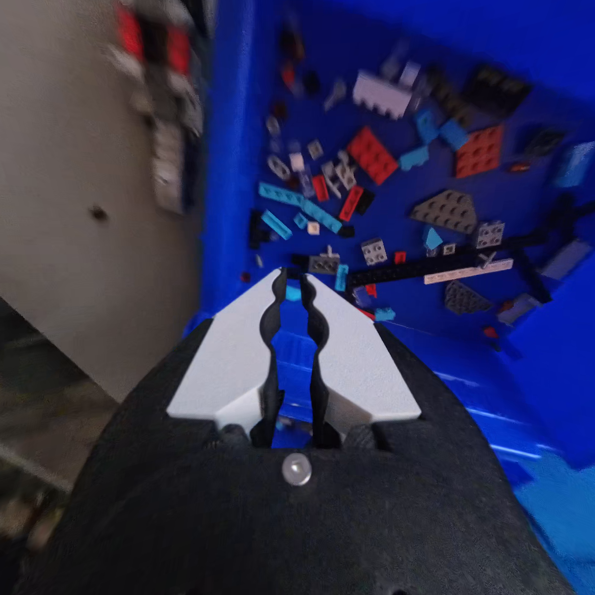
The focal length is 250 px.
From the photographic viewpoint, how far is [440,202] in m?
0.175

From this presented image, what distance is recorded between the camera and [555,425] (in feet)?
0.618

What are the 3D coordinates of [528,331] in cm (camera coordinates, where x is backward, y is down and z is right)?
(-22.2, 3.0, 20.5)

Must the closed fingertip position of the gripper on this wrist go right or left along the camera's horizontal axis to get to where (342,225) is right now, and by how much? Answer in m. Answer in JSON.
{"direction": "right", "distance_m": 0.036}

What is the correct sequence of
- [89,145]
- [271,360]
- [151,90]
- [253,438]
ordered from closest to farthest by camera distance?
[271,360] < [253,438] < [151,90] < [89,145]

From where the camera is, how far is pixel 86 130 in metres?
0.172

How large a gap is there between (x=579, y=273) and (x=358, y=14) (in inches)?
9.36

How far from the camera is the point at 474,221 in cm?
17.9

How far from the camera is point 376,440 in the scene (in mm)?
62

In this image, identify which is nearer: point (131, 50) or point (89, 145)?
point (131, 50)

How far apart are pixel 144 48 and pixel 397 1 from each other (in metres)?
0.127

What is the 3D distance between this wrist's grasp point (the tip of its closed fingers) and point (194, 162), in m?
0.112

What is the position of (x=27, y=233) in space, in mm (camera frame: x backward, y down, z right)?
(-222, -57, -241)

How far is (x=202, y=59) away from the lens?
147 millimetres

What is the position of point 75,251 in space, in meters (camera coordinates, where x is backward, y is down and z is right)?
(-0.229, -0.042, -0.204)

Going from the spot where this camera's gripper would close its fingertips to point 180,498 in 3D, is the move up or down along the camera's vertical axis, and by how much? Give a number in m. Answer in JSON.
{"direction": "down", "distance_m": 0.052}

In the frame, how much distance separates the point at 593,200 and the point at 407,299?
135 millimetres

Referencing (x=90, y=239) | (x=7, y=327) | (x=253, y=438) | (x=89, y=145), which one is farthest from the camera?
(x=7, y=327)

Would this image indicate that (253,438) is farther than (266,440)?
No

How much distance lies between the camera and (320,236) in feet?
0.655

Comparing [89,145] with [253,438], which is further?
[89,145]

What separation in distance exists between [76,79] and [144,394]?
0.209m

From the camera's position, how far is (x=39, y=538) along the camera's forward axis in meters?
2.523

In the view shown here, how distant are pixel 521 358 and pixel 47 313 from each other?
48.1 centimetres

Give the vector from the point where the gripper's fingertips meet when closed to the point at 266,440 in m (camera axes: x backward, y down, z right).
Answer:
(-0.001, 0.103, -0.018)

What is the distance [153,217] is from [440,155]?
0.217 metres

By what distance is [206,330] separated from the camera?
90mm
